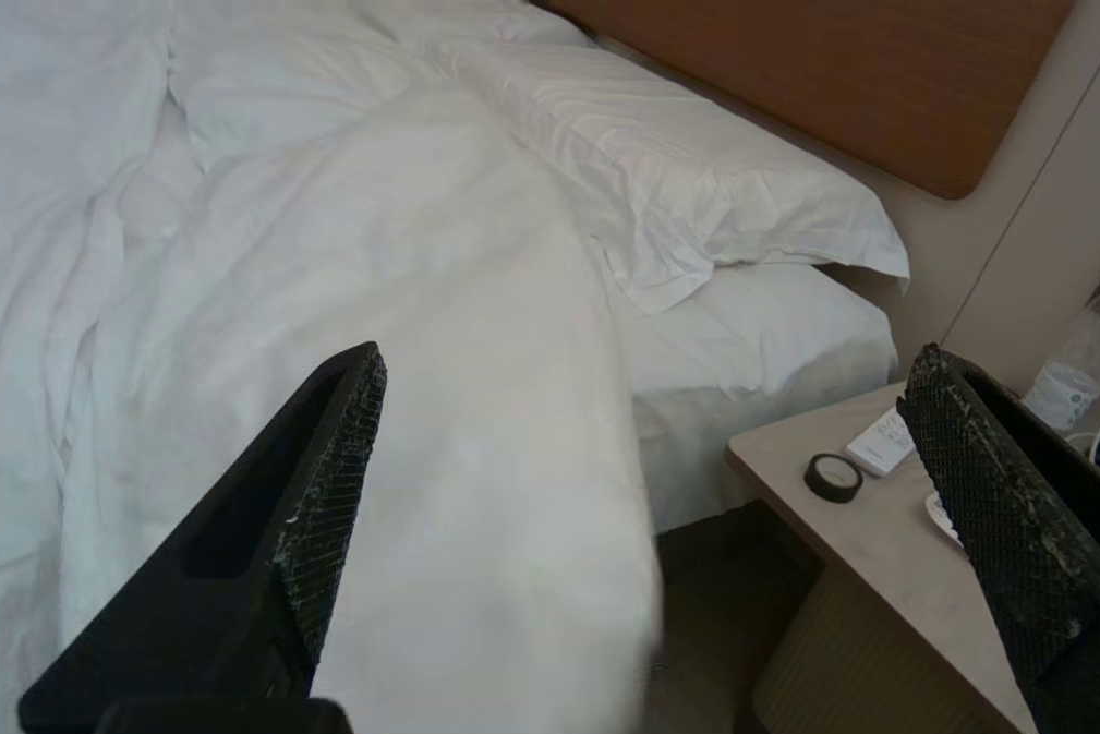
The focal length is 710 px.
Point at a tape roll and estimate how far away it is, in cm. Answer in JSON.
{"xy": [833, 478], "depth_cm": 76.1}
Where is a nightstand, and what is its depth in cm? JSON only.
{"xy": [916, 546], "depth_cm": 71.4}
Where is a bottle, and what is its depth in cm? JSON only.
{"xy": [1096, 343], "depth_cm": 85.3}
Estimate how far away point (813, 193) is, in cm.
98.9
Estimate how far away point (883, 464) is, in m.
0.79
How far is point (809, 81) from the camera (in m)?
1.09
